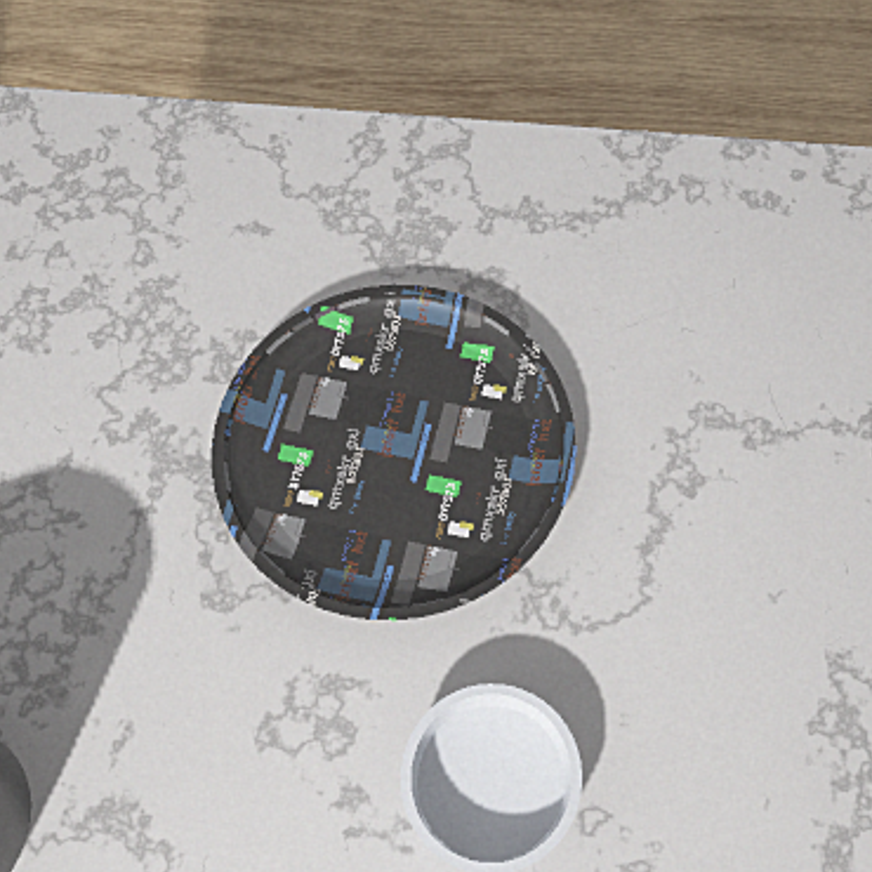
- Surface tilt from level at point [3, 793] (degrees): 88°
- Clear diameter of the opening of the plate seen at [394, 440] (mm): 137 mm
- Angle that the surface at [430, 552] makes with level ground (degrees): 0°
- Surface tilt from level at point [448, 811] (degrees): 0°
